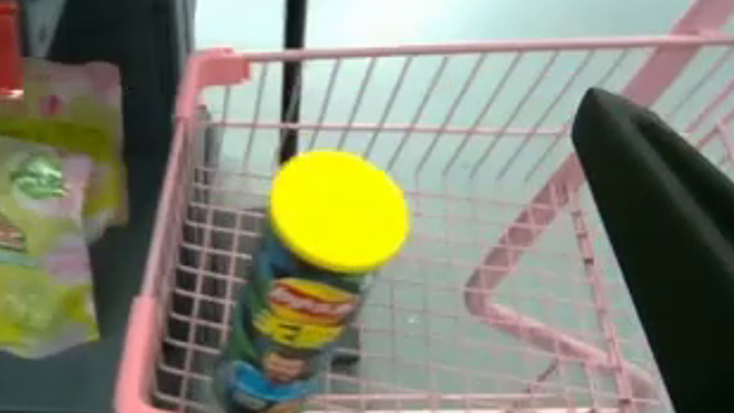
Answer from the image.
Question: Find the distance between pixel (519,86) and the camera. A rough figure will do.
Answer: I'd estimate 164 cm.

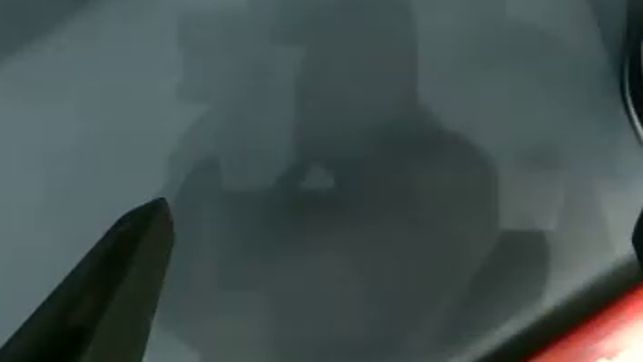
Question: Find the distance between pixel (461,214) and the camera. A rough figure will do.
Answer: I'd estimate 16 cm.

